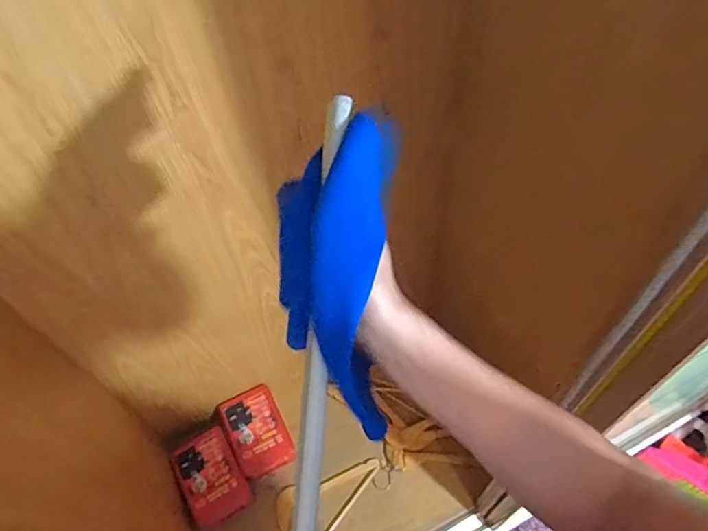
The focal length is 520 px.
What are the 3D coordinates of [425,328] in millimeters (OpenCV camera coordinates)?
(52, 46, 383)

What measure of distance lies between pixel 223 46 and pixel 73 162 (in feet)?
0.812

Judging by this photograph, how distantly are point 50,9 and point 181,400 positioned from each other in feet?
2.972

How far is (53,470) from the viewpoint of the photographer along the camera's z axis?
0.713 metres

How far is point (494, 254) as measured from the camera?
3.550ft

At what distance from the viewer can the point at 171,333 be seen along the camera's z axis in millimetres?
1046

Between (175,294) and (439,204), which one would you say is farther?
(439,204)

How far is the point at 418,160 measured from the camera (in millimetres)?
1050

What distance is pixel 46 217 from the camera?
717mm

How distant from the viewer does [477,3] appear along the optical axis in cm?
74.8

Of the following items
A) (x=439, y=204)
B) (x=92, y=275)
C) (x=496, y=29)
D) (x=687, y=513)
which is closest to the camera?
(x=687, y=513)

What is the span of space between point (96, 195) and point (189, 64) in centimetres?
23.4

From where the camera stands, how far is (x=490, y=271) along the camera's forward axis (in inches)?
43.80

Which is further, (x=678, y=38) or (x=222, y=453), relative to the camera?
(x=222, y=453)

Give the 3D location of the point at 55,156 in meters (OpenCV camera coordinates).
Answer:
(-0.377, -0.138, 0.664)

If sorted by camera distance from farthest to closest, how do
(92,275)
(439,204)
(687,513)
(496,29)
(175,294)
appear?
(439,204) > (175,294) > (92,275) > (496,29) > (687,513)

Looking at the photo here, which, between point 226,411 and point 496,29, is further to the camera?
point 226,411

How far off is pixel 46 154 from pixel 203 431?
843mm

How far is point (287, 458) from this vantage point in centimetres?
127.6

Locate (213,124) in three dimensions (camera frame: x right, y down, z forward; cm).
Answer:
(-19.7, -19.8, 73.8)

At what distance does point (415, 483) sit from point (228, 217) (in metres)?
0.797

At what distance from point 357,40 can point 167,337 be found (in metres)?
0.672

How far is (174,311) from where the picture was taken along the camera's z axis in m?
0.996
